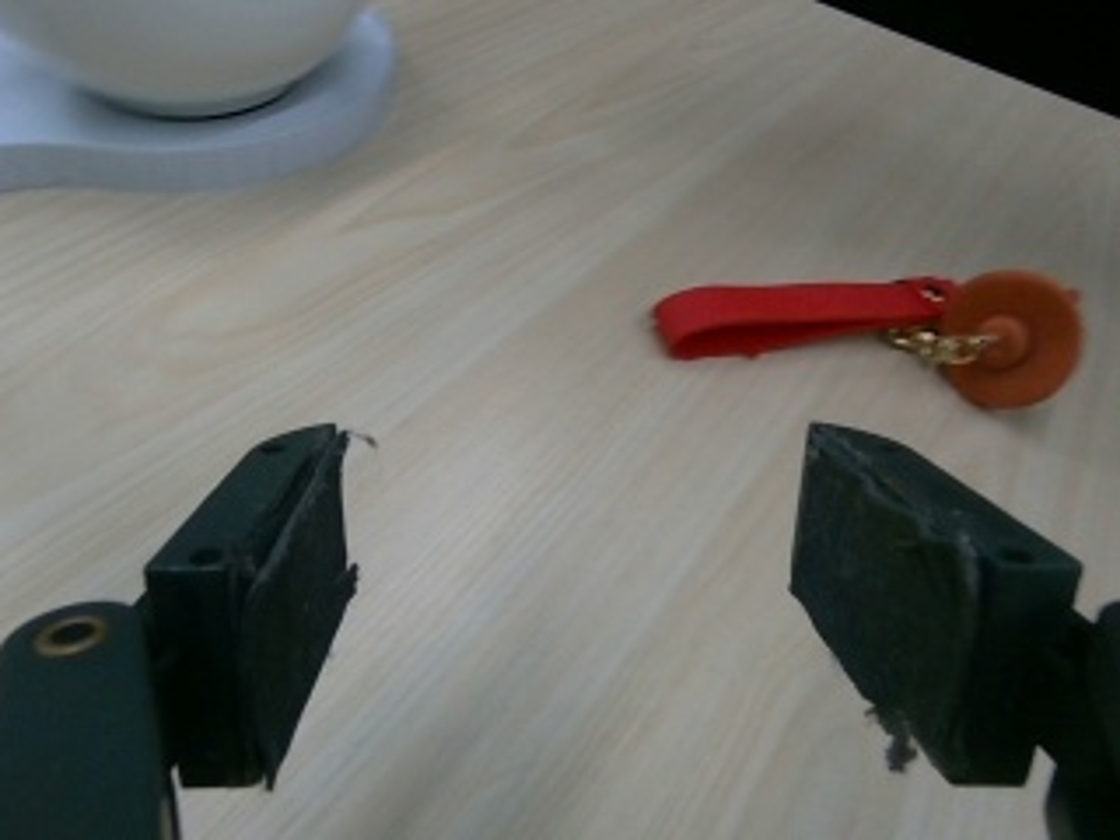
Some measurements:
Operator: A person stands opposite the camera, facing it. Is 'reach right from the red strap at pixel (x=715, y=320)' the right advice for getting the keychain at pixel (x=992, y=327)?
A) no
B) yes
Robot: A)
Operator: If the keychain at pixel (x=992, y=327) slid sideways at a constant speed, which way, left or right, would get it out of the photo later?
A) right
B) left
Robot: B)
